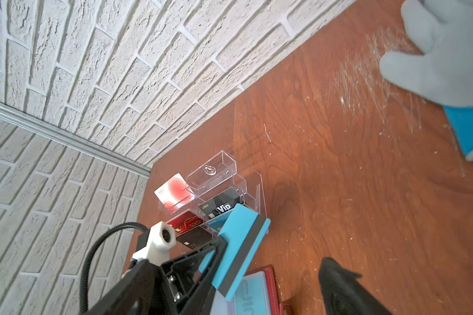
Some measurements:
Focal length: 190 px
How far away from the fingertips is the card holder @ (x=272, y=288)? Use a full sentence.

Measured from the fingertips, the card holder @ (x=272, y=288) is 0.206 m away.

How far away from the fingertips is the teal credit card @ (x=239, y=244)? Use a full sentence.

Measured from the fingertips, the teal credit card @ (x=239, y=244) is 0.126 m away.

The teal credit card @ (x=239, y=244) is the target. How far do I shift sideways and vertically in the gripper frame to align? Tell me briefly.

Move 0.007 m to the right and 0.088 m down.

